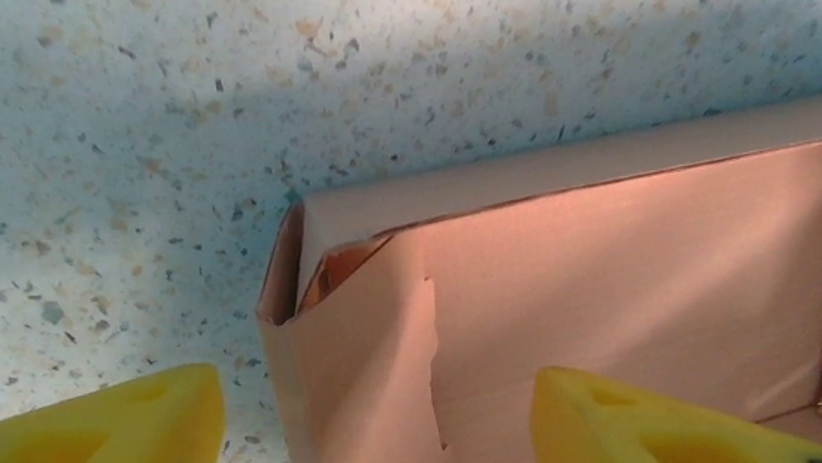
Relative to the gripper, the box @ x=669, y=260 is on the right.
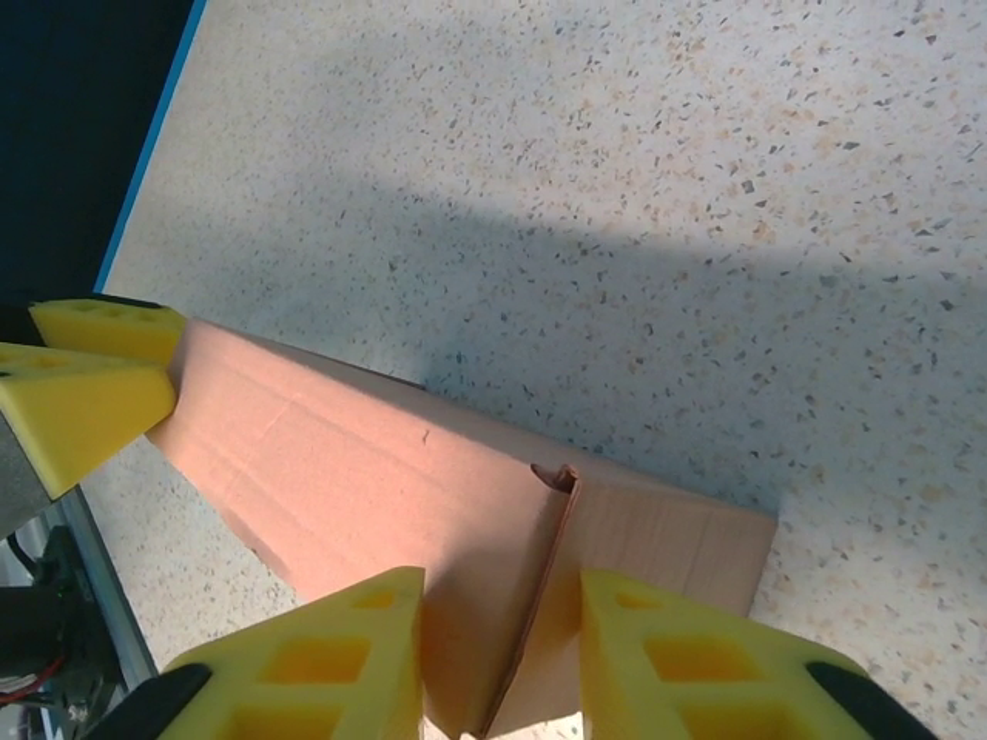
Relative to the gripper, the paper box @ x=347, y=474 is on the left.
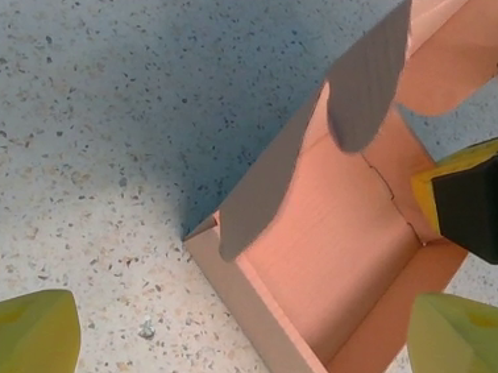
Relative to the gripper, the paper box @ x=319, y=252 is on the right.
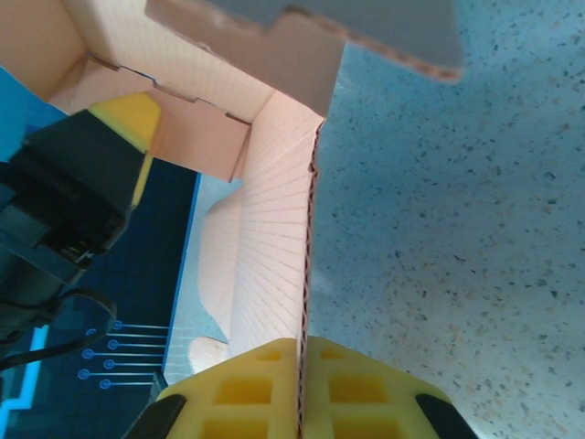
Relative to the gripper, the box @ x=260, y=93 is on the left.
